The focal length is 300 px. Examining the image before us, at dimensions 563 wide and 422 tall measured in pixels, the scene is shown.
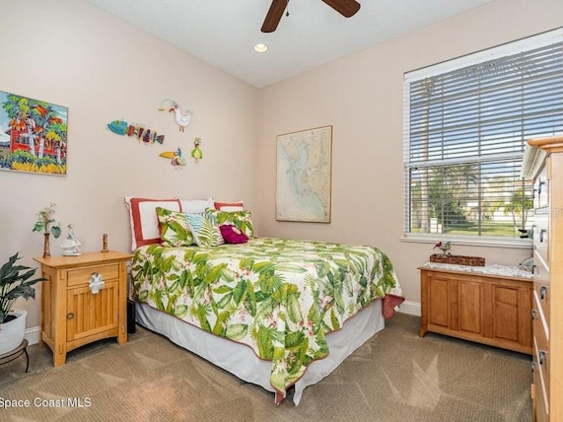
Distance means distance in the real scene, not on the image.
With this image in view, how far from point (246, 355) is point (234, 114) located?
10.7ft

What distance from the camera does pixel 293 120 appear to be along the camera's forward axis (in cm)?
415

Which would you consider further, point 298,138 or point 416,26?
point 298,138

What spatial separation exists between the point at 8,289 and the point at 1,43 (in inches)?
72.4

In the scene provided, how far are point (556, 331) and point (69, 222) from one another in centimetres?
311

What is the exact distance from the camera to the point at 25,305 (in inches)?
91.3

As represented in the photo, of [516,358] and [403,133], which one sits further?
[403,133]

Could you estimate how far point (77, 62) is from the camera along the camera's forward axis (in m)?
2.61

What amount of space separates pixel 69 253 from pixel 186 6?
2423 millimetres

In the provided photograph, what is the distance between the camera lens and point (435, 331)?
2598 millimetres

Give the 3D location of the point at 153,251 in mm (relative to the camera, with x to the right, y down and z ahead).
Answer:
(-1138, 362, 2650)

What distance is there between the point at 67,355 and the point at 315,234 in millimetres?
2779

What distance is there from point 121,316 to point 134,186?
1301mm

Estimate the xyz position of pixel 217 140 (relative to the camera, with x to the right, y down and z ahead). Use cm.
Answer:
(-85, -92, 395)

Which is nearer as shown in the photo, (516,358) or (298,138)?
(516,358)

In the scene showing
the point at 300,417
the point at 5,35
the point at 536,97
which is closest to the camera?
the point at 300,417

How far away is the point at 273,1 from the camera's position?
7.16ft

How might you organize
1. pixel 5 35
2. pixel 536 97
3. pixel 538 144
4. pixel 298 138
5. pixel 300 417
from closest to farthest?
pixel 538 144 → pixel 300 417 → pixel 5 35 → pixel 536 97 → pixel 298 138

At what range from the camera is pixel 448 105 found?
3102 millimetres

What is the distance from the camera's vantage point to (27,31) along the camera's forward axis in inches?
91.3

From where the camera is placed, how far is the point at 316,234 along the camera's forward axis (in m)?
3.94

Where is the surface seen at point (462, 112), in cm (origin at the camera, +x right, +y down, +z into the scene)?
(176, -96, 302)

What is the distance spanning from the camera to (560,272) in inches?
34.1
